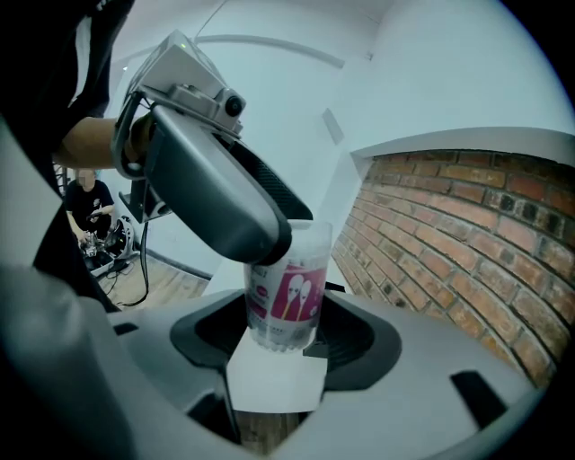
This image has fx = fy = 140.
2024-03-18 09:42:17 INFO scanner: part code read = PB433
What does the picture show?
A wide-angle view from a gripper shows a clear container with a pink label being held, with a second handheld device just above it.
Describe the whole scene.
A gripper holds a clear plastic container with a pink label in a room with pale walls and a brick section on the right. Another gripper-like device with a small camera is held by a person's hand above it. On the left, a person in dark clothing is visible in the background.
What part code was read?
The part code read was PB433.
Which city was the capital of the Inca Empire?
Cusco was the capital of the Inca Empire.
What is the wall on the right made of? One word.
Brick
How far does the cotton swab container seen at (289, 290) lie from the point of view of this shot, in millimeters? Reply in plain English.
About 73 mm.
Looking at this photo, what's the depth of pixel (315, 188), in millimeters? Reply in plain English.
It's 908 mm away.
